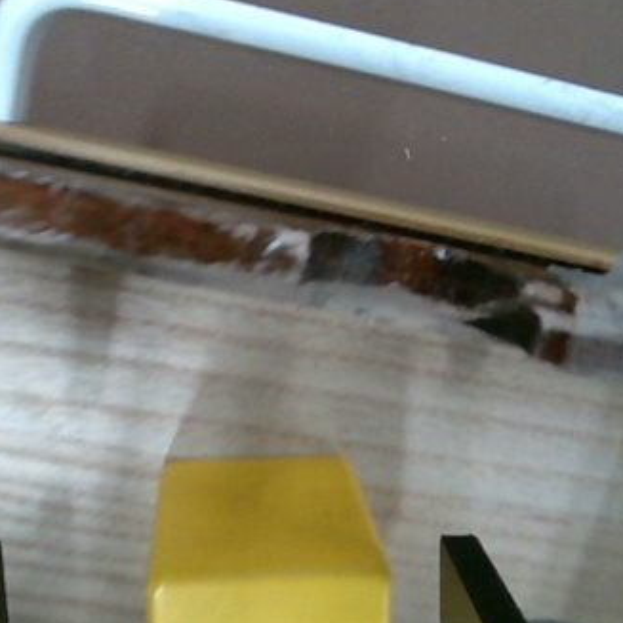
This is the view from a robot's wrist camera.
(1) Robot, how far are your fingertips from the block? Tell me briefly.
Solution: The block is 2.6 cm away.
